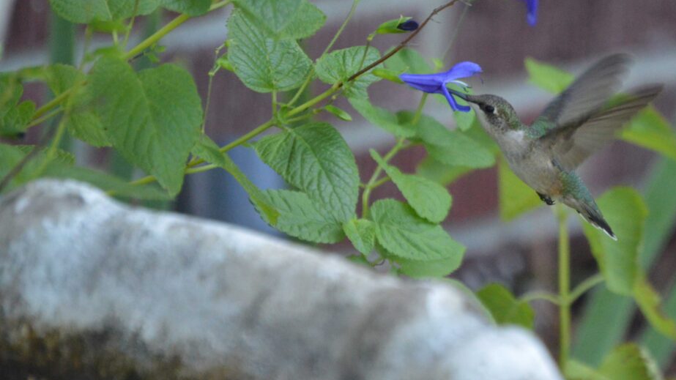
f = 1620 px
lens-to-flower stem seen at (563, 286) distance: 66.3 centimetres.
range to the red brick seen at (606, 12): 119.9 centimetres.
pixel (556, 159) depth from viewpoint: 67.1 centimetres.
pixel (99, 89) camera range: 50.4 centimetres.
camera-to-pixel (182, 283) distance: 43.3 centimetres.
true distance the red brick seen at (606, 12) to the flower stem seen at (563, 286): 56.1 centimetres.
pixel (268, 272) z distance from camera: 43.0 centimetres.
